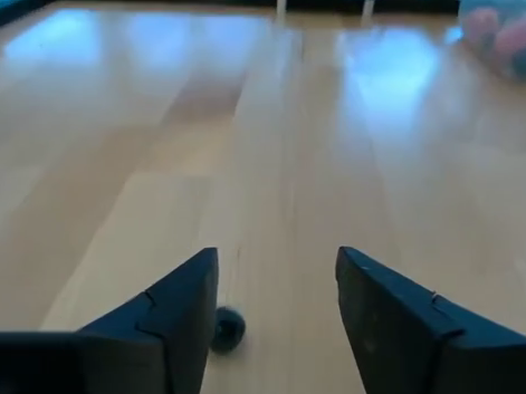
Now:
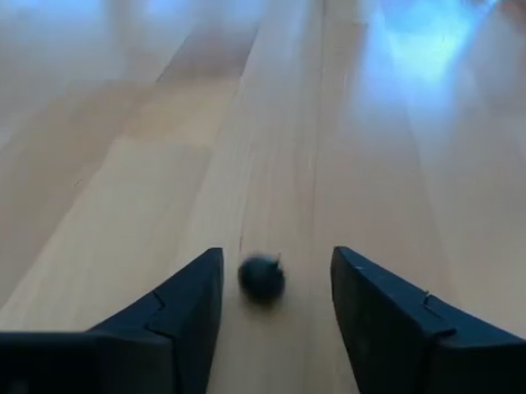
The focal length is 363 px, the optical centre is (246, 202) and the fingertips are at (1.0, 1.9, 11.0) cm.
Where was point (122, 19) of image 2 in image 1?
[123, 69]
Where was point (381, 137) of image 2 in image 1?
[351, 169]
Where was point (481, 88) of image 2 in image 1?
[435, 120]
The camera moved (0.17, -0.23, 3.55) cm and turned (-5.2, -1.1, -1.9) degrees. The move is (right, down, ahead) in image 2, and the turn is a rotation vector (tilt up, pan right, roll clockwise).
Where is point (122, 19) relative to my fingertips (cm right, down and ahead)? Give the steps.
Same point in image 1: (123, 69)
Lens distortion: small
Without the rotation = (123, 69) rotated by (5.2, 1.1, 1.9) degrees = (131, 27)
Parallax in x = 131 - 122 = 9 px, too small to triangulate
Depth ≈ 25.2 cm
Right of the camera ≈ -8.7 cm
Down from the camera ≈ -12.9 cm
From the fingertips = (right, down, depth) - fingertips = (-8.7, -12.9, 25.2) - (1.0, 1.9, 11.0) = (-9.7, -14.8, 14.2) cm
Is that point where the fingertips would close? no
